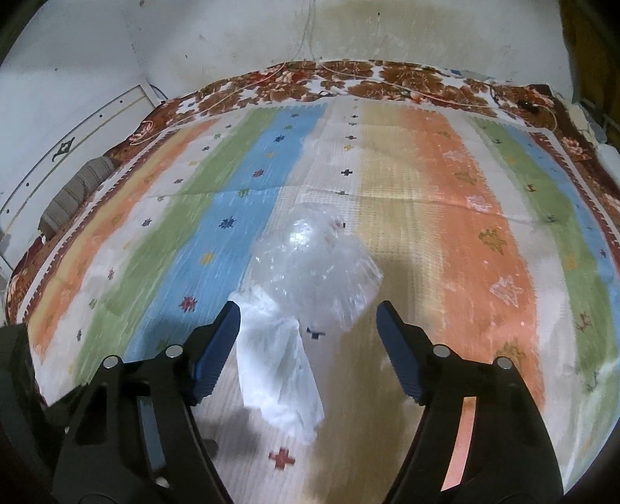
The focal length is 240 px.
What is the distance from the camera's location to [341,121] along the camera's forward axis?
0.46 meters

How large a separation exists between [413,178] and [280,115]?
1.311 ft

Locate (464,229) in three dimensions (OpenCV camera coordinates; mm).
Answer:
(183, -19, 235)

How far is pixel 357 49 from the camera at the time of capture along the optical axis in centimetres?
66.1

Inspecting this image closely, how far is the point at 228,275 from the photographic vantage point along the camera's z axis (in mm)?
248

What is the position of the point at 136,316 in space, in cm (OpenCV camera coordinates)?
(-20.8, 8.6, 22.5)

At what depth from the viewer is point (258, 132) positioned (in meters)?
0.49

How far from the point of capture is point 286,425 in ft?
0.47

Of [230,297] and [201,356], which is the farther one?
[230,297]

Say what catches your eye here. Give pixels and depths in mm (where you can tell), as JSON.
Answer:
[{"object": "floral-patterned cloth", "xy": [349, 81], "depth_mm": 638}, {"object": "crumpled clear plastic bag", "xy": [316, 271]}, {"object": "crumpled white plastic wrapper", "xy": [277, 368], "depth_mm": 170}]

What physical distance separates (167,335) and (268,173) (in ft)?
0.91

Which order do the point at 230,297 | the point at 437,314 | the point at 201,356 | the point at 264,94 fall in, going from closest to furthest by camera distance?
the point at 201,356, the point at 437,314, the point at 230,297, the point at 264,94

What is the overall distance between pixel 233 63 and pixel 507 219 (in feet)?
3.71

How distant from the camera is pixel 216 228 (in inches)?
11.84

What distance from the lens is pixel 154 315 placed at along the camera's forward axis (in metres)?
0.22

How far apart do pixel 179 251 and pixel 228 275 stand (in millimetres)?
97

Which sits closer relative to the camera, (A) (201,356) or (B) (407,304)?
(A) (201,356)

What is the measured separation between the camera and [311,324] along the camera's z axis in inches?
7.85
